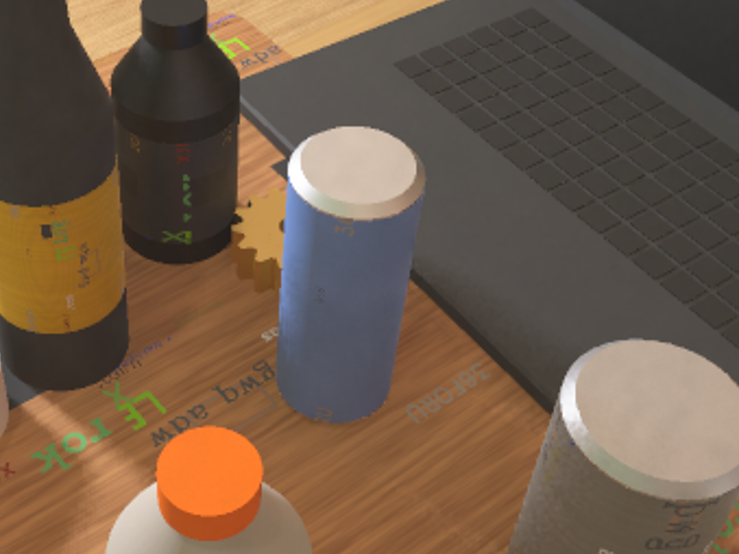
The can at (345, 271) appears at a camera distance of 47.0 cm.
The photo places the point at (341, 219) at a depth of 45.1 cm.
The distance separating the can at (345, 271) and the point at (631, 114) is roughly 29.2 cm.
